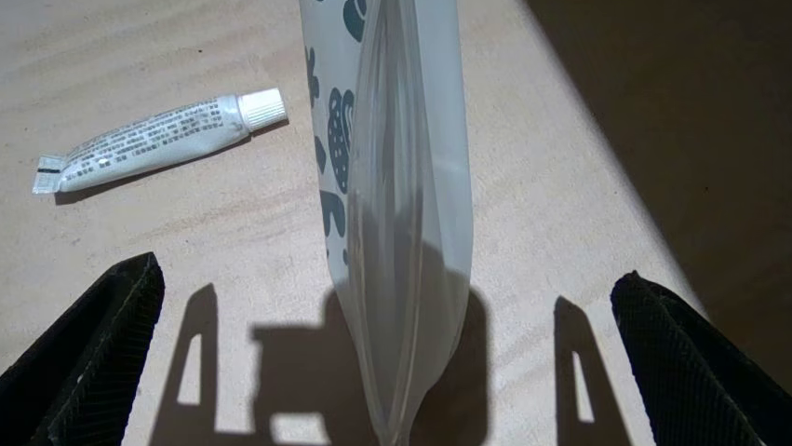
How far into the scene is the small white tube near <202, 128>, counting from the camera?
17.0 cm
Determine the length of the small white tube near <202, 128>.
7.6 cm
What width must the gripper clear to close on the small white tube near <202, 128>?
1.4 cm
